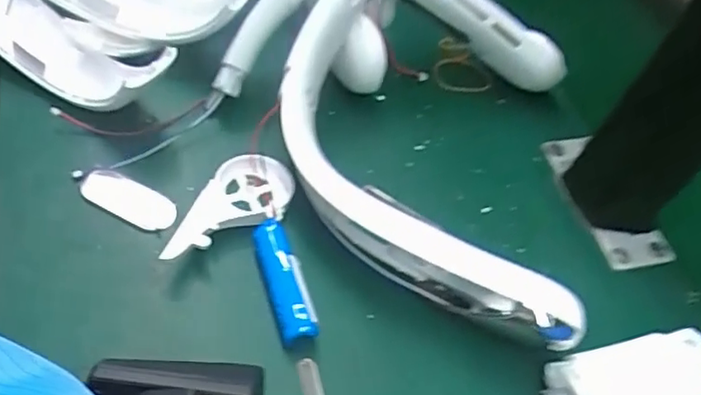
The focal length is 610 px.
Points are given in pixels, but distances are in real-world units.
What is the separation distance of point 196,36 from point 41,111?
0.117m

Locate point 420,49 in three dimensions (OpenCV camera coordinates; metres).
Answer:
(0.056, -0.120, 0.514)

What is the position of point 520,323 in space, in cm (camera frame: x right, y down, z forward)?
(8.0, 6.0, 29.7)

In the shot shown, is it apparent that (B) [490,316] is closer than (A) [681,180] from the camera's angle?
Yes

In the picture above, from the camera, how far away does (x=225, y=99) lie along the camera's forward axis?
0.413m

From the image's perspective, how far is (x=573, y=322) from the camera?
29.7cm

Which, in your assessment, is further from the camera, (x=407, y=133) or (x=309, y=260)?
(x=407, y=133)

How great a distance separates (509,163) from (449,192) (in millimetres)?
57

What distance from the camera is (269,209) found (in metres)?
0.357

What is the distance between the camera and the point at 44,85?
391 mm

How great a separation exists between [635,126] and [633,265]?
85 mm

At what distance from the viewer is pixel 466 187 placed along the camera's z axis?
0.408 m

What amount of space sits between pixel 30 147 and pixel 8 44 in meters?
0.073

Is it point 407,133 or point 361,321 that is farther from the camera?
point 407,133

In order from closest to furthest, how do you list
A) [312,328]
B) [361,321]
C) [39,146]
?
[312,328], [361,321], [39,146]

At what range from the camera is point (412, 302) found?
0.327m

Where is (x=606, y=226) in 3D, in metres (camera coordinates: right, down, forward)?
(0.160, 0.019, 0.404)

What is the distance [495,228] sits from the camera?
39.0 centimetres

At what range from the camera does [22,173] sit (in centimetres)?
35.9

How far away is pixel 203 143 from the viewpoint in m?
0.403

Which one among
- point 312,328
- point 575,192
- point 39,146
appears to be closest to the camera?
point 312,328

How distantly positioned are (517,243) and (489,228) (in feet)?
0.062

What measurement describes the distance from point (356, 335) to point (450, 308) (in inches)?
2.12
